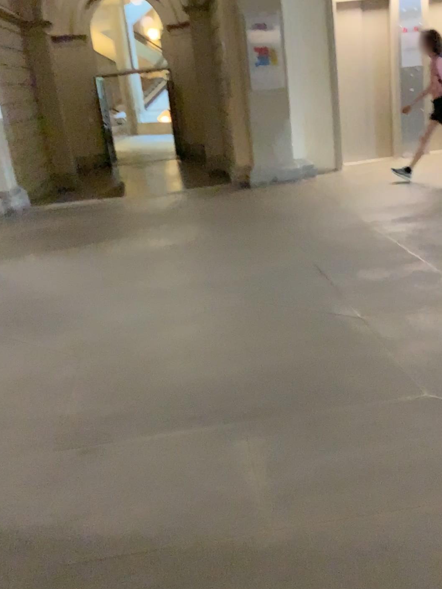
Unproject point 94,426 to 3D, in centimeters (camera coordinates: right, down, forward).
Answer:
(-55, 58, 292)

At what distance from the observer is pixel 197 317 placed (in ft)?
13.6

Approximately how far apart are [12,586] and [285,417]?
1252 mm

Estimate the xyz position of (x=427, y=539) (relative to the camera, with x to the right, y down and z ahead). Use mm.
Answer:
(618, 737, 1962)

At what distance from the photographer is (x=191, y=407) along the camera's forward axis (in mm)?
2997

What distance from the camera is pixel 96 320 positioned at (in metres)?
4.29

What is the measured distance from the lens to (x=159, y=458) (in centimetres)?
261

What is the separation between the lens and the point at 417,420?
262cm

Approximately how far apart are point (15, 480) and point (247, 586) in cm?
111

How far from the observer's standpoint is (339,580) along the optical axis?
1.86 meters

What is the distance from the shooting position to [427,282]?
423 centimetres

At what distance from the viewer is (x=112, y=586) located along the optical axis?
196 cm

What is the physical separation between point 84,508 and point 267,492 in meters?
0.64

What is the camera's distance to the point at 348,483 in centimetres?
229

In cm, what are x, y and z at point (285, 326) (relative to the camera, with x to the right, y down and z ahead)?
(37, 18, 380)
